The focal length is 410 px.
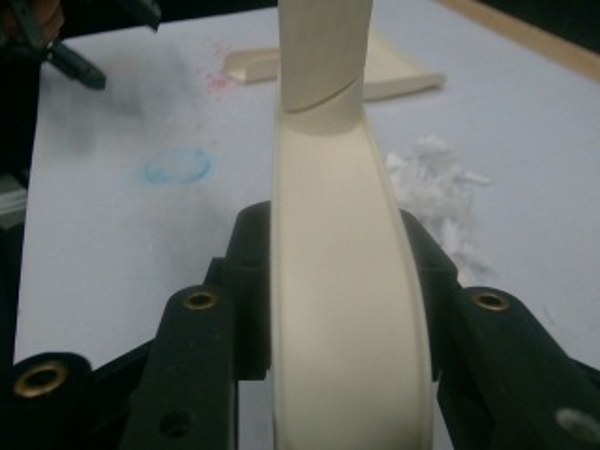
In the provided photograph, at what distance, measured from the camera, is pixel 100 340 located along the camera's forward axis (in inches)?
7.96

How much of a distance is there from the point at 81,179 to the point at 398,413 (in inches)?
11.53

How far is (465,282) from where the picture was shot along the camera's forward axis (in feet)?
0.744

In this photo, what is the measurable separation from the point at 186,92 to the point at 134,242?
0.615 ft

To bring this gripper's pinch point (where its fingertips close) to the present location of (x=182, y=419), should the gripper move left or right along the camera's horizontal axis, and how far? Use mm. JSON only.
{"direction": "left", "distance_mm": 20}

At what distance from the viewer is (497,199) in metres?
0.274

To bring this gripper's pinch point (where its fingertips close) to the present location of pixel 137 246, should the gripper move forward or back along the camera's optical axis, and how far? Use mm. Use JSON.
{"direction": "forward", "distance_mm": 133}

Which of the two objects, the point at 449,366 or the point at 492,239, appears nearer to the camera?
the point at 449,366

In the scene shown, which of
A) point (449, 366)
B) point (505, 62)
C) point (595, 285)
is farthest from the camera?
point (505, 62)

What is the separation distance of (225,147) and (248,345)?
258 mm

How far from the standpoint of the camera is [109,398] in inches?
2.55

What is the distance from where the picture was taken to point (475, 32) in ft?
1.557

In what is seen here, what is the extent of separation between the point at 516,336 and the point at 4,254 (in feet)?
1.168

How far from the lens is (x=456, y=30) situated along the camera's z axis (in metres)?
0.478

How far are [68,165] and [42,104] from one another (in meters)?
0.114

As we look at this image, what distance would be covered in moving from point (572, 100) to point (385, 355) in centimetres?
39.9

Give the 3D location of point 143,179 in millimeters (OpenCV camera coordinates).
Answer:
(-113, -33, 291)

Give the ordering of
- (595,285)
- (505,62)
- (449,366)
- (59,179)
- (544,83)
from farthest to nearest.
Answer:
(505,62)
(544,83)
(59,179)
(595,285)
(449,366)

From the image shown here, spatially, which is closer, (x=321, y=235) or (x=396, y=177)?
(x=321, y=235)

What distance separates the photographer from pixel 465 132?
33.1cm

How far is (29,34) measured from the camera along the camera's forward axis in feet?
0.915

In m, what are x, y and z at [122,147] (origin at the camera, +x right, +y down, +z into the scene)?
(-0.140, -0.062, 0.318)

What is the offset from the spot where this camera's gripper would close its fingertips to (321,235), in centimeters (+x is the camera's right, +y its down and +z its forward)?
(-0.2, -0.4, -3.1)

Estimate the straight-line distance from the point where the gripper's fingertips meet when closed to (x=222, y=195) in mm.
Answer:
177

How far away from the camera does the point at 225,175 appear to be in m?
0.293

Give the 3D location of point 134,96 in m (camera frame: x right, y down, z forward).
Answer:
(-0.155, -0.120, 0.375)

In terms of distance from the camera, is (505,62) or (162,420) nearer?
(162,420)
